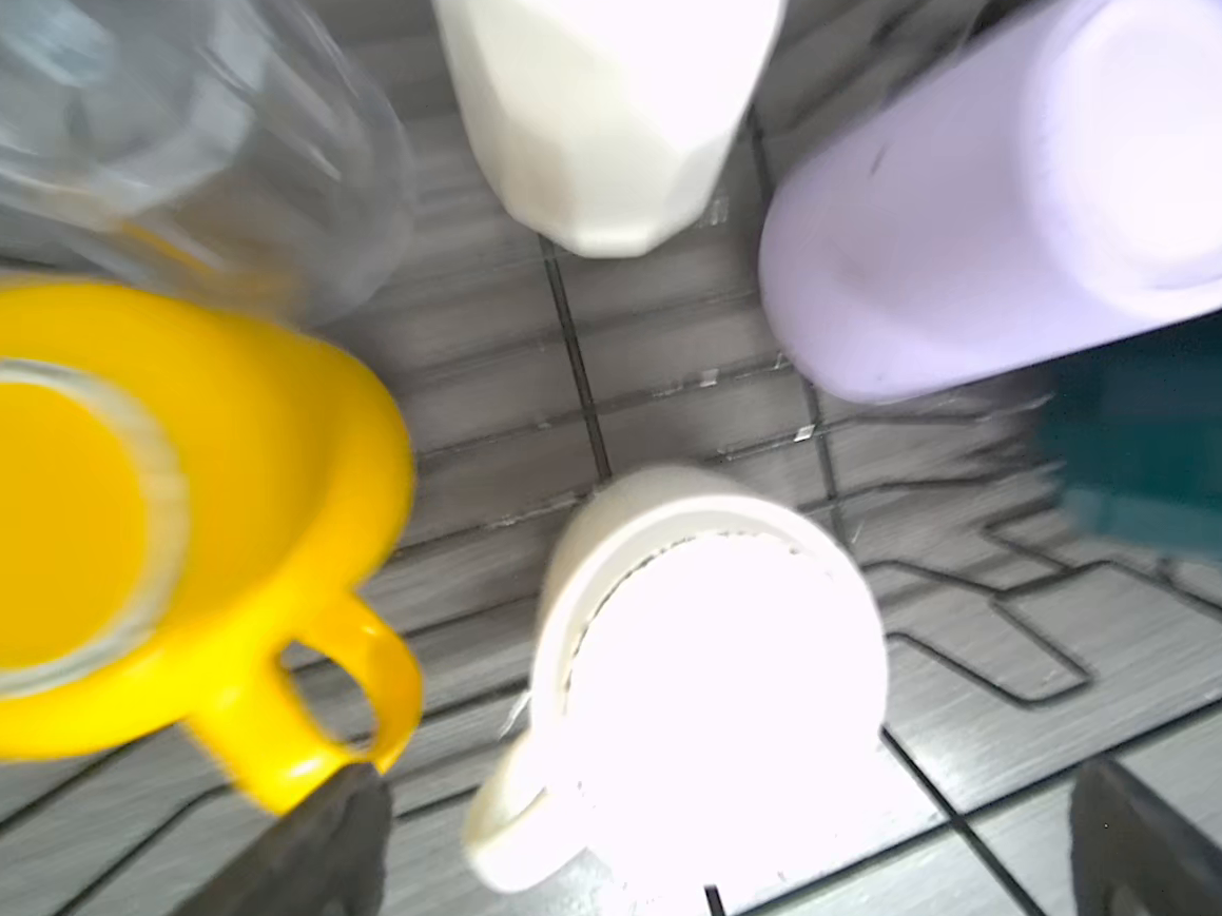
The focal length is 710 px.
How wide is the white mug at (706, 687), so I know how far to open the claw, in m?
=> Around 0.076 metres
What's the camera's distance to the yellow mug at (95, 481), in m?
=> Around 0.112 metres
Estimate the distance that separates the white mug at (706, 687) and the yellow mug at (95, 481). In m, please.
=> Around 0.114 metres
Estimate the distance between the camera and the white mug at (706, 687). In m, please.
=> Around 0.151 metres
